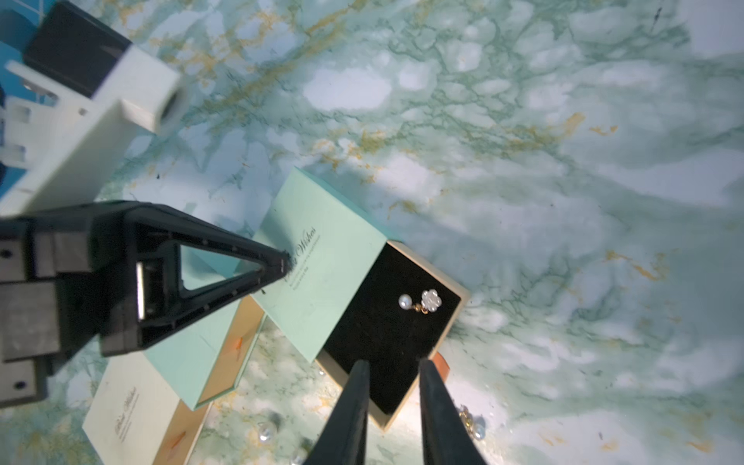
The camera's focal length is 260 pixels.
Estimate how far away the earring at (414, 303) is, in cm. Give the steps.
Real size ≈ 2.4 cm
Endpoints: (400, 306), (441, 299)
Size in the image = √((441 - 400)² + (306 - 299)²) = 42 px
Depth = focal length · real size / size in the image = 260 · 2.4 / 42 = 14.9 cm
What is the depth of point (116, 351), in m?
0.126
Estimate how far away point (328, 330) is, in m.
0.160
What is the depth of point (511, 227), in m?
0.167
